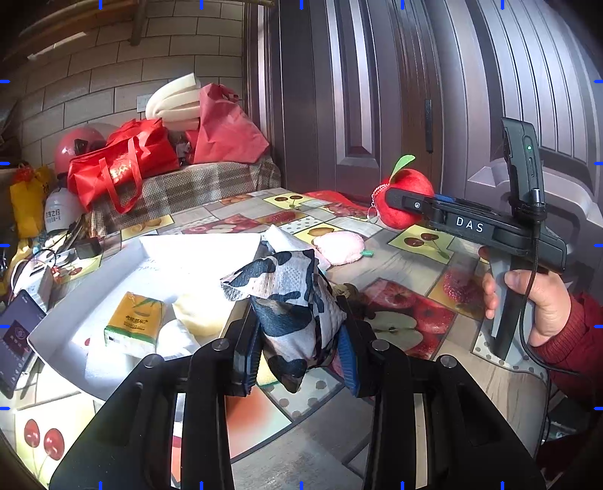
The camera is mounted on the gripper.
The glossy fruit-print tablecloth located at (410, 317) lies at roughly 22.9 centimetres from the camera.
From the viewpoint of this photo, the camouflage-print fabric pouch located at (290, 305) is 8.9 centimetres away.
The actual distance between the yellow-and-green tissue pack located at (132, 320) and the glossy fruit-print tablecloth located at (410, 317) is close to 28.8 centimetres.
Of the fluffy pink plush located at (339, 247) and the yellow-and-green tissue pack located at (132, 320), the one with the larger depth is the fluffy pink plush.
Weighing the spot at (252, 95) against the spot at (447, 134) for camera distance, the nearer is the spot at (447, 134).
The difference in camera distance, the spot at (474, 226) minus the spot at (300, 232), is -34.1 centimetres.
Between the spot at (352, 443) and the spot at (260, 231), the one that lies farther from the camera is the spot at (260, 231).
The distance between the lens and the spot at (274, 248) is 28.1 centimetres.
